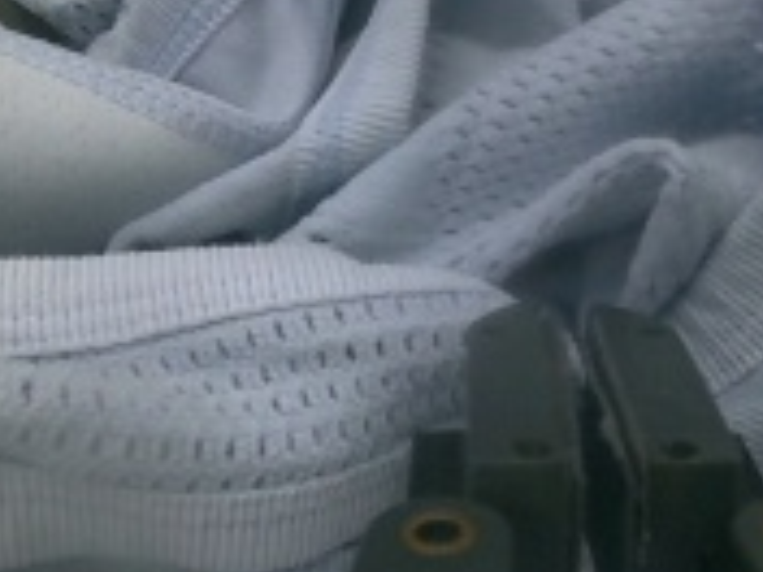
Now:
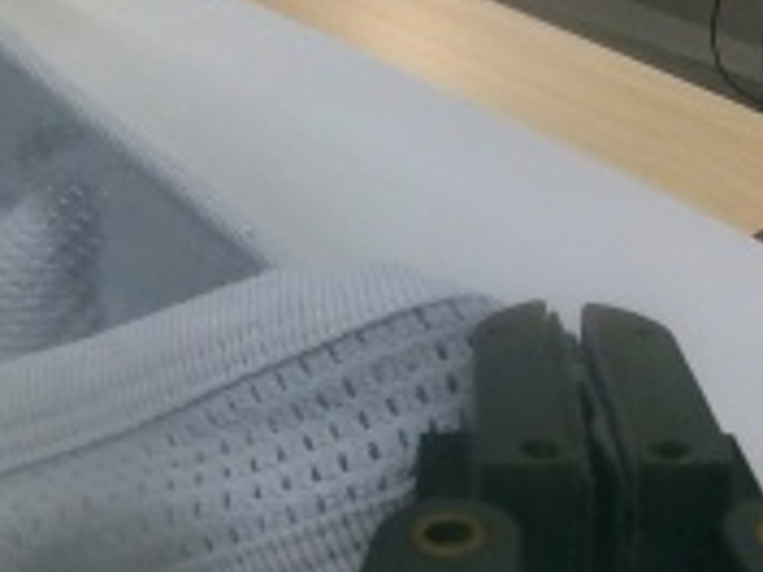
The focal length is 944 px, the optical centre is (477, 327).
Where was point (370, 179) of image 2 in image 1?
out of view
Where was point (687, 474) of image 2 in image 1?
on the gripper
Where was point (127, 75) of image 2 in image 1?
out of view
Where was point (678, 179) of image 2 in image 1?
out of view
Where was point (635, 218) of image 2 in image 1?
out of view
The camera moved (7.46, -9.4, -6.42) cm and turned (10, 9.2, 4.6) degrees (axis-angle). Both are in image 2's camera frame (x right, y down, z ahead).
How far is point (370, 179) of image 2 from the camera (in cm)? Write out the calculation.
Match in image 1: out of view, so can't triangulate
Depth by eye ≈ 36.5 cm
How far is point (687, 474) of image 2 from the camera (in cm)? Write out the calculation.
Match in image 1: it moves with the camera, so can't triangulate
Depth by eye ≈ 7.1 cm
